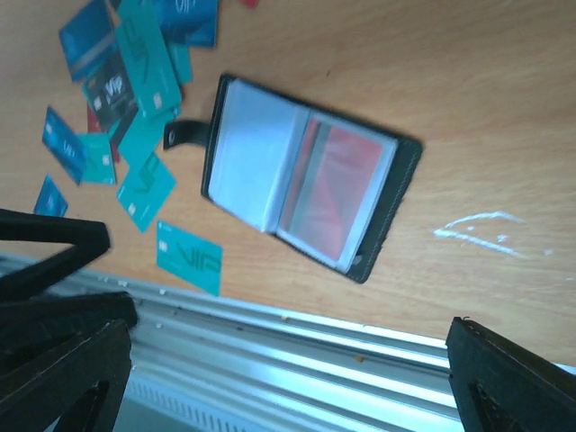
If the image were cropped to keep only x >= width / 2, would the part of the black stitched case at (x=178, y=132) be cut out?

yes

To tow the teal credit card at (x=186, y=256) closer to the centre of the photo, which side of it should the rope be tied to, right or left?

right

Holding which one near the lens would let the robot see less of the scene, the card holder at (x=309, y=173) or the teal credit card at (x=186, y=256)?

the card holder

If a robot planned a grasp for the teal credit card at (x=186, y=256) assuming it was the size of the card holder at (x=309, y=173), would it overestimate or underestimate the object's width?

overestimate

